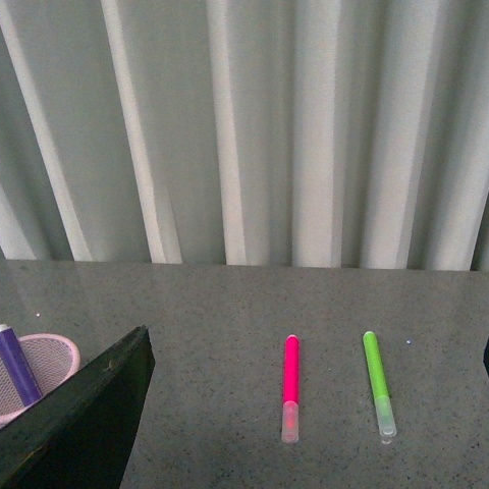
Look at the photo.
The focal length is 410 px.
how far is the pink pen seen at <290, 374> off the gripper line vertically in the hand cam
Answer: Should be 10.3 inches down.
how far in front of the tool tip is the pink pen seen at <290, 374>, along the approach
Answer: Approximately 9.1 inches.
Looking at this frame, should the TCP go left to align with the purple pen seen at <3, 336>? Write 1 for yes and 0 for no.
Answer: 1
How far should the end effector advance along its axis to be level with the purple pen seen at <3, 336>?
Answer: Roughly 7.2 inches ahead of the tips.
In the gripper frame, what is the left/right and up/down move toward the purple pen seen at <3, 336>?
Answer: It's 9.6 inches left and 6.6 inches down.
